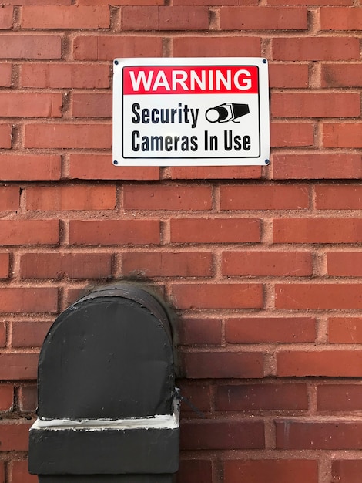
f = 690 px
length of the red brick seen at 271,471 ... 0.2 m
